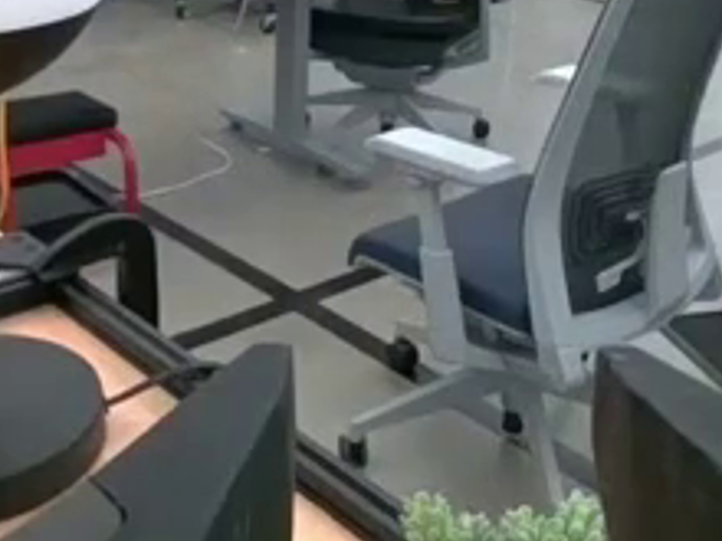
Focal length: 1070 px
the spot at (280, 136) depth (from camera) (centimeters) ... 324.7
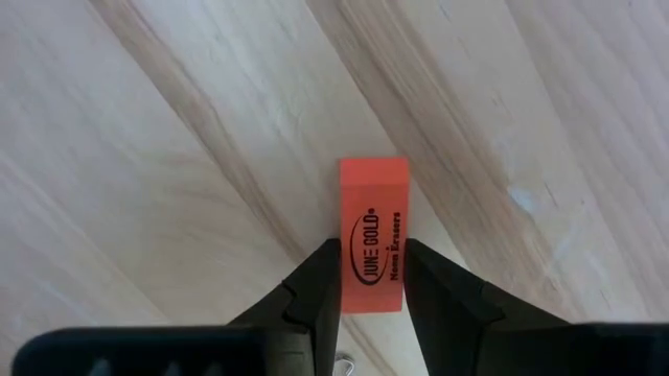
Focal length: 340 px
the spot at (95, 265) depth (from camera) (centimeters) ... 9.5
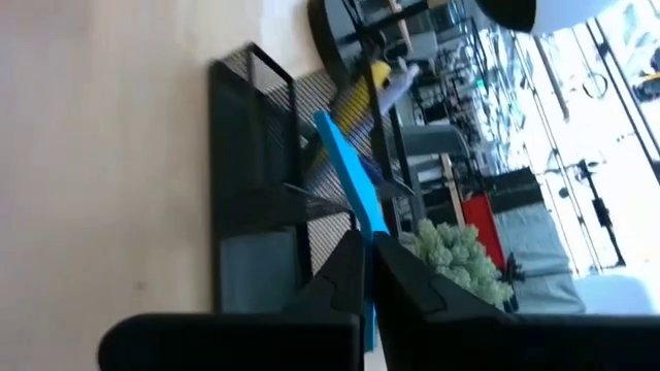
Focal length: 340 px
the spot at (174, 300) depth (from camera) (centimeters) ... 16.6
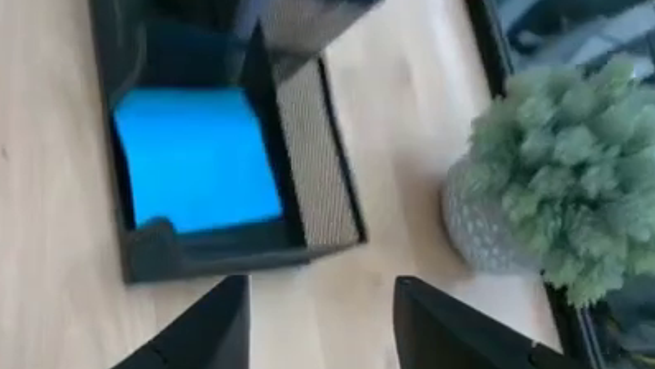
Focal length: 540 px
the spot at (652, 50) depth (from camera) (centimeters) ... 243.2
